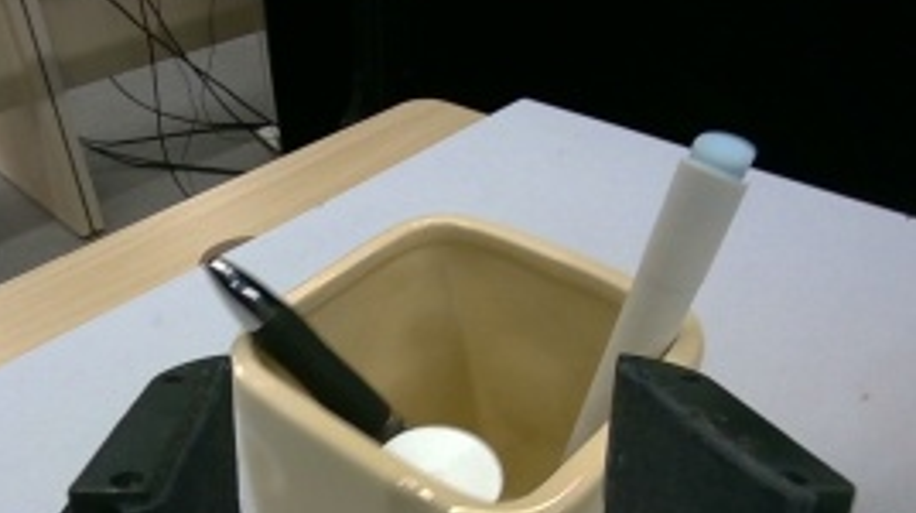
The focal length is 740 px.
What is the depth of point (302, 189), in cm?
49.7
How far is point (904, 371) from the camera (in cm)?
30.8
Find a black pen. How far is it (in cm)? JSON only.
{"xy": [305, 357], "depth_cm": 16.4}
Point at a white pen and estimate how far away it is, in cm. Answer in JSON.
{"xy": [671, 271], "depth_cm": 14.5}
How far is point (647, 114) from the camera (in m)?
1.005
